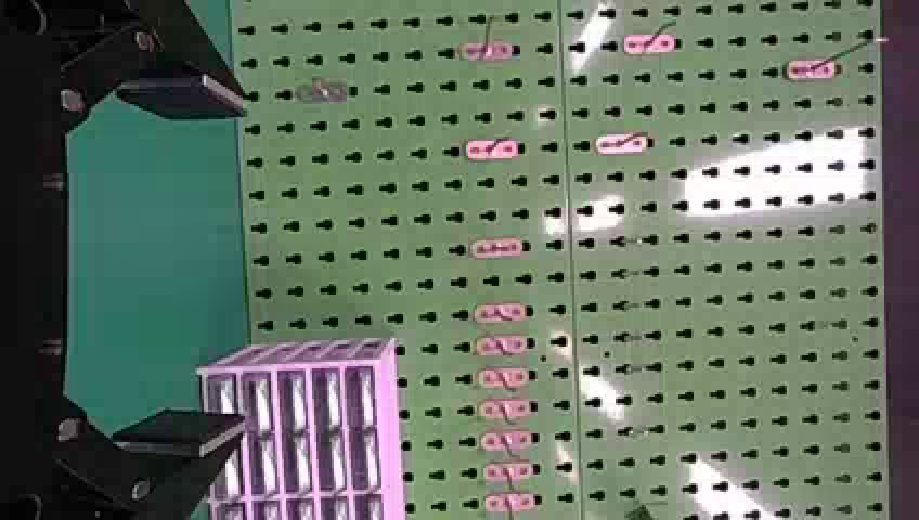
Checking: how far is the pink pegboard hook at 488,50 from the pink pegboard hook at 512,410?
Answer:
~21.5 in
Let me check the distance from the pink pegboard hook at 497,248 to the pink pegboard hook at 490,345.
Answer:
~5.9 in
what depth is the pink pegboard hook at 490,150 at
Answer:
~27.6 in
